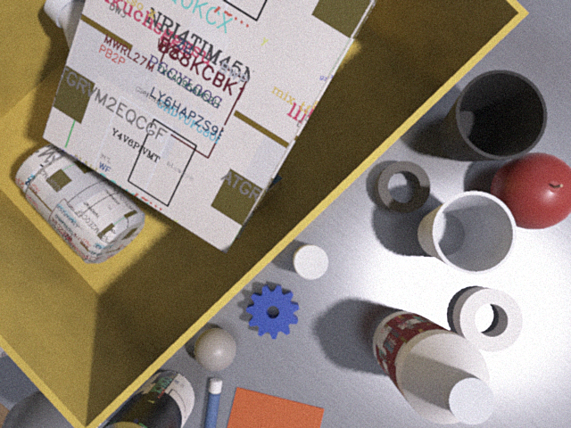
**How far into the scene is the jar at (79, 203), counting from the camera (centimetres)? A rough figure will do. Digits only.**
39

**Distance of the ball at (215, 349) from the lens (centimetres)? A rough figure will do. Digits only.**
42

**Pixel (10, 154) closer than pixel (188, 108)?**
No.

